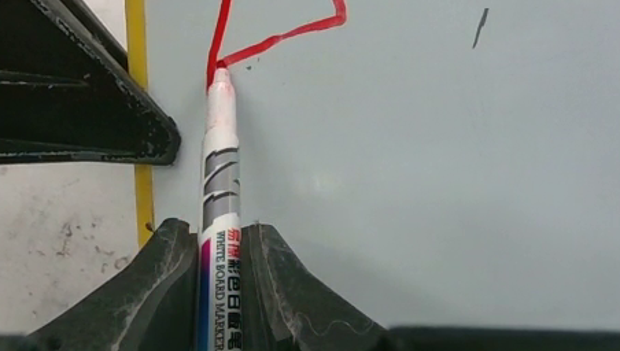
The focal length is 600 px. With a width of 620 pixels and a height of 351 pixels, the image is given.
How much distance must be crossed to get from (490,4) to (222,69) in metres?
0.077

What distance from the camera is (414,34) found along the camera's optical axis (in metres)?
0.172

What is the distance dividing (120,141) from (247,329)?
3.74 inches

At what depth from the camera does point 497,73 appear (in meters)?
0.176

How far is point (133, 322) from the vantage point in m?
0.079

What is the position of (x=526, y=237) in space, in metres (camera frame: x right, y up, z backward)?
(0.066, -0.019, -0.195)

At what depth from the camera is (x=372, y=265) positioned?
0.202 meters

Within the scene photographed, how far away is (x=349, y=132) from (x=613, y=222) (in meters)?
0.084

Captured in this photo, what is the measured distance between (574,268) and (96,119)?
0.156 metres

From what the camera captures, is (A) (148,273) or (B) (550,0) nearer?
(A) (148,273)

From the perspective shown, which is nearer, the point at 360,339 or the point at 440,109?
the point at 360,339

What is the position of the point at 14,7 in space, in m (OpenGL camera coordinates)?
(-0.081, 0.046, -0.152)

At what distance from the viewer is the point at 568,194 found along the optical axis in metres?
0.189

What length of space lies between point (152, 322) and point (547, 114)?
139 millimetres

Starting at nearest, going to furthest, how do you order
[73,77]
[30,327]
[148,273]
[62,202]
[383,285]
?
[148,273] → [73,77] → [383,285] → [30,327] → [62,202]

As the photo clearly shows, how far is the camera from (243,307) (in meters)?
0.114

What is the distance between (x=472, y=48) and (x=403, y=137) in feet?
0.104

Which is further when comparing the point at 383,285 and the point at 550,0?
the point at 383,285

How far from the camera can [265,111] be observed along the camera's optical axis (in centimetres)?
18.3

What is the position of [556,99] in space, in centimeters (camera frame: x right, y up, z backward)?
(6.9, 2.2, -17.8)

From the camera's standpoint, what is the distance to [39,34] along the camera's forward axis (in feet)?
0.519

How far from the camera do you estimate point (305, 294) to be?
0.311 ft

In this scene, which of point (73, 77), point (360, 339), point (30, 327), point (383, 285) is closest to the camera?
point (360, 339)
